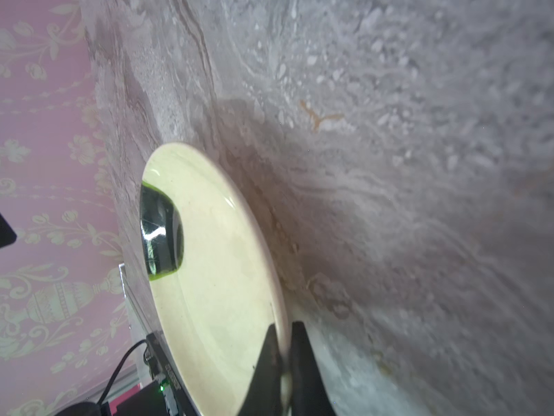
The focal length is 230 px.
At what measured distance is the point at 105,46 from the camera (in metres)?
0.28

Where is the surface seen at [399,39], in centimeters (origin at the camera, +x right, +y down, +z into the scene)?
(3.4, -4.3, 6.3)

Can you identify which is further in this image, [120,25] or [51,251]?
[51,251]

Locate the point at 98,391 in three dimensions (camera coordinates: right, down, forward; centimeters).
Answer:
(-43.9, 42.1, 59.0)

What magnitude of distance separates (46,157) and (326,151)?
0.54 meters

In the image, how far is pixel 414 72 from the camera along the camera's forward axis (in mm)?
62

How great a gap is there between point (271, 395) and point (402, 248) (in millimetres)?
55

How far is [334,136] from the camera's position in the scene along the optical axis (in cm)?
8.3

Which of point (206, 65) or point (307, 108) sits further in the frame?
point (206, 65)

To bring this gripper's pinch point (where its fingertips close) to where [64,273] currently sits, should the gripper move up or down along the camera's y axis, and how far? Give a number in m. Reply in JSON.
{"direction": "down", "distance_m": 0.073}

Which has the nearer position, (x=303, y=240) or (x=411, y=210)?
(x=411, y=210)

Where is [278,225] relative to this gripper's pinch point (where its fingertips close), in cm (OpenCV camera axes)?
(-0.2, -4.1, 1.9)

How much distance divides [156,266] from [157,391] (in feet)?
0.86

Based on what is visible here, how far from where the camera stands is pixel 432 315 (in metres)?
0.07

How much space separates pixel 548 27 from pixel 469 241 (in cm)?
4.5

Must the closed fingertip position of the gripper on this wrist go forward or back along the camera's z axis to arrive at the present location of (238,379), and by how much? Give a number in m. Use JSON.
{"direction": "forward", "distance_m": 0.050}

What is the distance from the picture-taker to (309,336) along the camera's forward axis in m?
0.11

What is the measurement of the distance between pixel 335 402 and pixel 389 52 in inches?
5.28

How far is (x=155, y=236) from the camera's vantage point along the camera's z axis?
0.594 ft

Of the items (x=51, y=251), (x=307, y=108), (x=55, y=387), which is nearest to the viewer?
(x=307, y=108)

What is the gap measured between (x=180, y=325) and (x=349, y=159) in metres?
0.17

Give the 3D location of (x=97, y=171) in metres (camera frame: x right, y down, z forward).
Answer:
(-0.358, -0.068, 0.471)

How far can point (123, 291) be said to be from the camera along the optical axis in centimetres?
57.2

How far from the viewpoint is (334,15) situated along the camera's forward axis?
0.246ft

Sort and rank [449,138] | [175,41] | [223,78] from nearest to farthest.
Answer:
[449,138]
[223,78]
[175,41]

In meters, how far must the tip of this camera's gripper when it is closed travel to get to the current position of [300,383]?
0.03

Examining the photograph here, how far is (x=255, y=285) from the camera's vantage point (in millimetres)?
122
